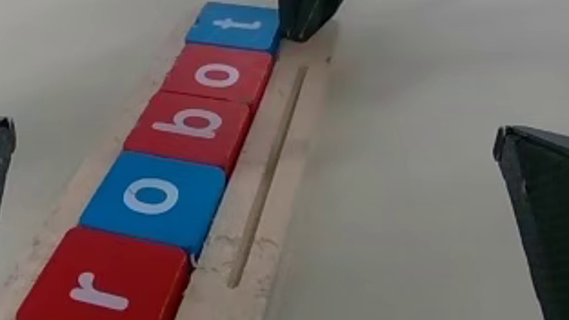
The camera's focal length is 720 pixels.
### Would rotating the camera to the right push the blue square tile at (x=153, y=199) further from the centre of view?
yes

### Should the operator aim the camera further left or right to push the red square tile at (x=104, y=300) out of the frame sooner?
right

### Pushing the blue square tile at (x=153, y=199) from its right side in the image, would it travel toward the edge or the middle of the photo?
the edge

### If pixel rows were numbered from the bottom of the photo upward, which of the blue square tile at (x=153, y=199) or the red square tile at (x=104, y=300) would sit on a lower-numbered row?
the red square tile

